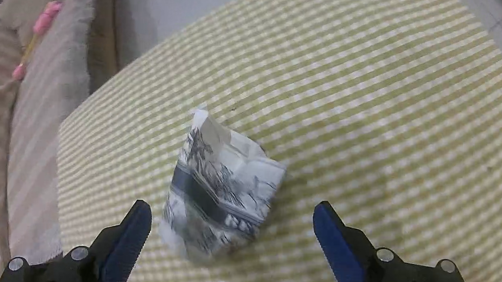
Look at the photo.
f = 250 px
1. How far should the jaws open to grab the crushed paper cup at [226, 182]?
~6.0 centimetres.
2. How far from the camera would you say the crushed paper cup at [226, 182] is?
~14.7 centimetres.
